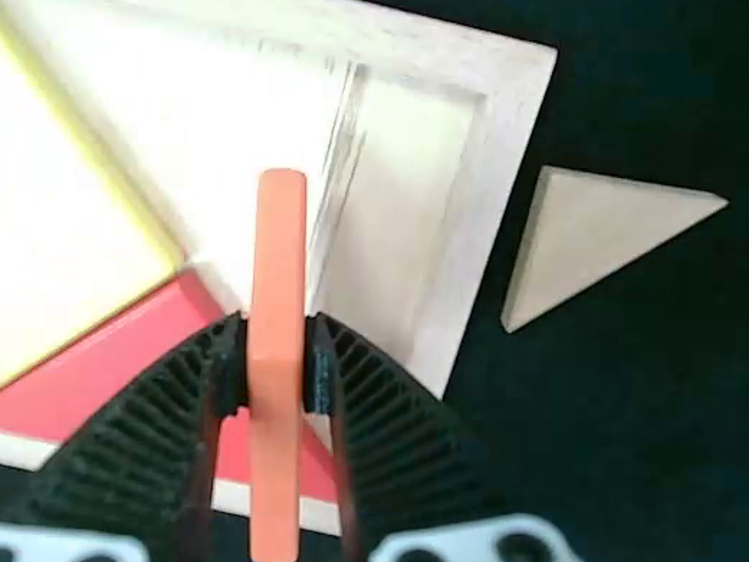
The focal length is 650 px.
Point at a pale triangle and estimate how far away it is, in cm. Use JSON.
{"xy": [591, 223], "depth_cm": 12.6}
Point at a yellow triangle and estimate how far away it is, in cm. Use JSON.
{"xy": [55, 240], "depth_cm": 13.9}
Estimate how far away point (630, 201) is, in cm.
12.4
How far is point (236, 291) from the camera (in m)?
0.142
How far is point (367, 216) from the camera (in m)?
0.135
